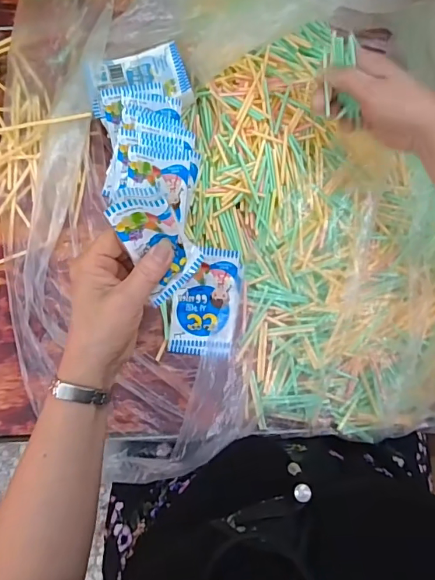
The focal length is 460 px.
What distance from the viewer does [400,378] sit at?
0.477m

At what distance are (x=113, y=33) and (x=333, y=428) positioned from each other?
19.09 inches

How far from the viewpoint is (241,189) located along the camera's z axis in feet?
1.570

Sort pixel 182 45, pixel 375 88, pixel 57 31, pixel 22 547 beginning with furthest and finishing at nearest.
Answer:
pixel 182 45, pixel 57 31, pixel 375 88, pixel 22 547

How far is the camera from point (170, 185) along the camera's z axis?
45.7 centimetres

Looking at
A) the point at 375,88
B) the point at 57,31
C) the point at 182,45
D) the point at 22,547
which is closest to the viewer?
the point at 22,547

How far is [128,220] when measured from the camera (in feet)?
1.087

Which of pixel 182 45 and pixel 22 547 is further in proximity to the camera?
pixel 182 45

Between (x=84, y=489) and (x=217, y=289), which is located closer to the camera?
(x=84, y=489)

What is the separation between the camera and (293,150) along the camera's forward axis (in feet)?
1.597

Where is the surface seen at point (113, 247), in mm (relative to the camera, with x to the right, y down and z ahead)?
(-82, -36, 360)

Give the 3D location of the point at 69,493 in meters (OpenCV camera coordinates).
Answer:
(-0.112, 0.151, 0.357)

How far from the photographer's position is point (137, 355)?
0.487 m

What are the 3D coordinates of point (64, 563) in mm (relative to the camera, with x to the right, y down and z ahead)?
(-112, 197, 352)

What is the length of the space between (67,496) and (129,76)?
0.413 metres

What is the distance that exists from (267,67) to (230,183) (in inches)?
5.63

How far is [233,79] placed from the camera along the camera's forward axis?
49.6 cm

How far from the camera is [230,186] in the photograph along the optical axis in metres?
0.479

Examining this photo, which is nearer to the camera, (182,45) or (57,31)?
(57,31)

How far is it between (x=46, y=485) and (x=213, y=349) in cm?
18.9

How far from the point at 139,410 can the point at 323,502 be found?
23.6 cm

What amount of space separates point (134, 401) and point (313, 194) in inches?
11.43

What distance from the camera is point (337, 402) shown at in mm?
499
